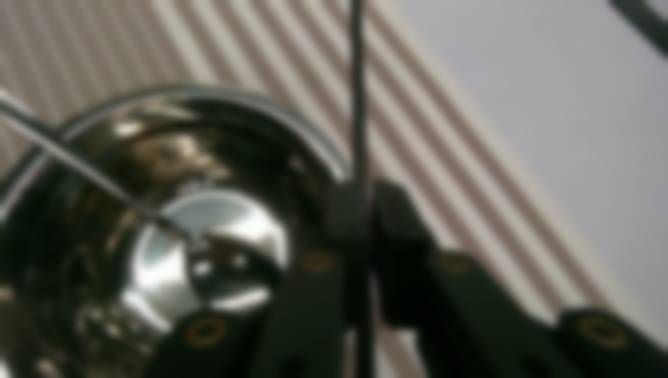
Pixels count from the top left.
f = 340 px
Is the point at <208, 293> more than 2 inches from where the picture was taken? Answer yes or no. yes
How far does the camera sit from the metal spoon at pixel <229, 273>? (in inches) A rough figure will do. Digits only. 6
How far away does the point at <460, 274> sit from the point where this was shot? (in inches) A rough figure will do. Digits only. 3
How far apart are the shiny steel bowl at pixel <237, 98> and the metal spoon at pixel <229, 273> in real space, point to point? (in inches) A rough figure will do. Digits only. 3
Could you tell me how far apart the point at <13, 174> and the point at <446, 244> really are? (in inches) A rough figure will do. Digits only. 8
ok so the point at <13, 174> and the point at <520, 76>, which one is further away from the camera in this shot point at <520, 76>
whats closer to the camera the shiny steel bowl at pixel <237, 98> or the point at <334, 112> shiny steel bowl at pixel <237, 98>
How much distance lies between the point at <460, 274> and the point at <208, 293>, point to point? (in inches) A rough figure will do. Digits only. 5
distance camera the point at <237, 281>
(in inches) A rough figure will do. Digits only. 6
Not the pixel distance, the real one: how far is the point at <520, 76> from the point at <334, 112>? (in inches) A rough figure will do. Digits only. 5
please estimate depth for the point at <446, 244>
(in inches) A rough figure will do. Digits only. 7
